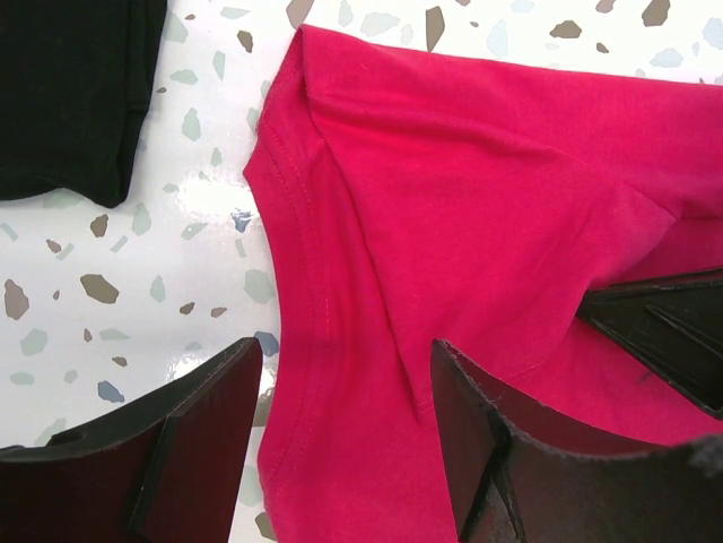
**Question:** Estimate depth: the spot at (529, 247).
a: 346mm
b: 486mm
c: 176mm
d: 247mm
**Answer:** d: 247mm

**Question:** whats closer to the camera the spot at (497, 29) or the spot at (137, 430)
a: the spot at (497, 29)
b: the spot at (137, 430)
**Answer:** b: the spot at (137, 430)

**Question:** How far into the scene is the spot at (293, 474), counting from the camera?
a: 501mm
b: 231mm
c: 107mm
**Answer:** b: 231mm

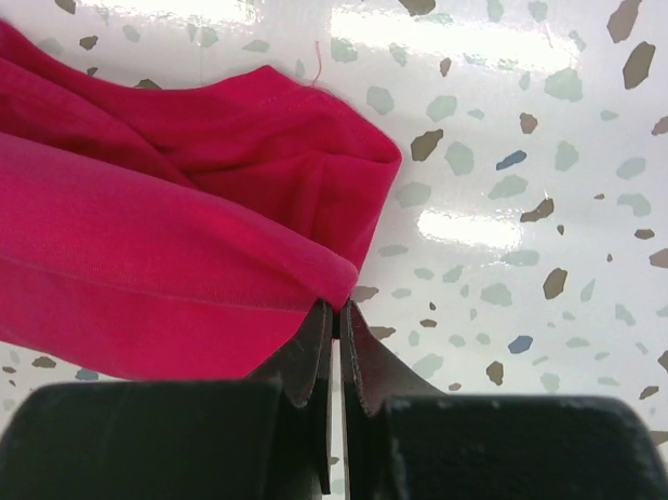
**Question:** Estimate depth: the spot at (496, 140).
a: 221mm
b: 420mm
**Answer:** a: 221mm

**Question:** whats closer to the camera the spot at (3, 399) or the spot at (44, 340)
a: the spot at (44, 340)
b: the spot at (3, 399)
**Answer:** a: the spot at (44, 340)

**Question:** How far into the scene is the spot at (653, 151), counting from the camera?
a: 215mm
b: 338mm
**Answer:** a: 215mm

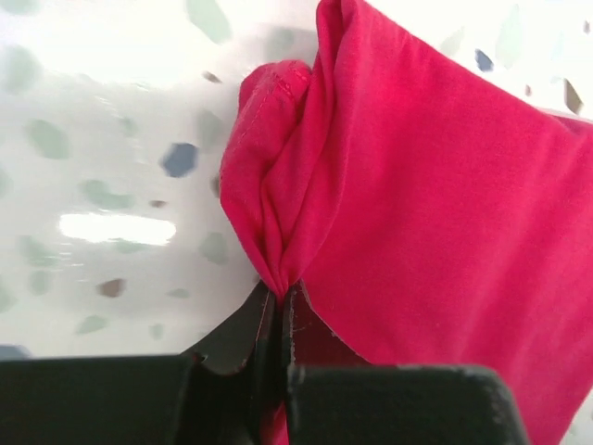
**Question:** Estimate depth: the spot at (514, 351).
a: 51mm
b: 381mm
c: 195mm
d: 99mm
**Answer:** c: 195mm

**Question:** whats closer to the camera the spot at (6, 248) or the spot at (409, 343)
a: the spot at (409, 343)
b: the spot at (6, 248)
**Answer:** b: the spot at (6, 248)

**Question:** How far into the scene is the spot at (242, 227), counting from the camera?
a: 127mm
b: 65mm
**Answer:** a: 127mm

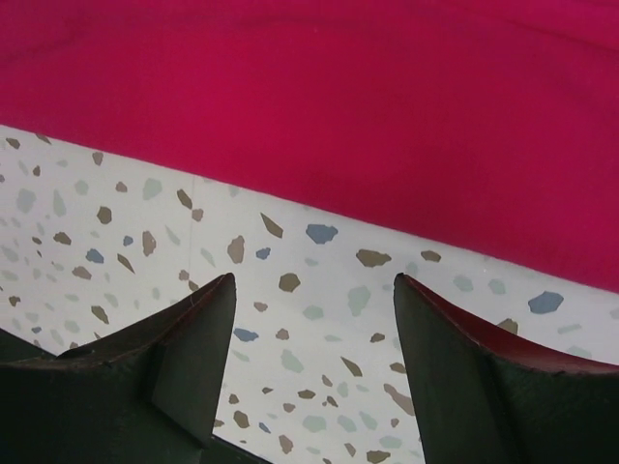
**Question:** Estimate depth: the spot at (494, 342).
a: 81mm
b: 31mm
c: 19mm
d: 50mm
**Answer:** a: 81mm

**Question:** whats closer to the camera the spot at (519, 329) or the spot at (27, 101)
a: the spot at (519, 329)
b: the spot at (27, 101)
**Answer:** a: the spot at (519, 329)

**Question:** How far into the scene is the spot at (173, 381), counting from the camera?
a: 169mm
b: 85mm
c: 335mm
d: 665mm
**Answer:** b: 85mm

